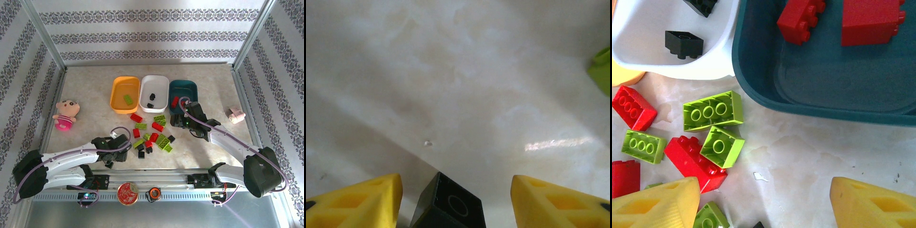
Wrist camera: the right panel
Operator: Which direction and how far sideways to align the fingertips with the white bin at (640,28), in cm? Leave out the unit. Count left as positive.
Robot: 15.4
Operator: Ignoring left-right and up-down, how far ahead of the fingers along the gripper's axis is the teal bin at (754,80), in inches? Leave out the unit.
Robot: 3.1
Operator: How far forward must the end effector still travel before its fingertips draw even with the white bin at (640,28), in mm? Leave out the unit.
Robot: 186
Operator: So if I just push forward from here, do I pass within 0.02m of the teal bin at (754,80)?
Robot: no
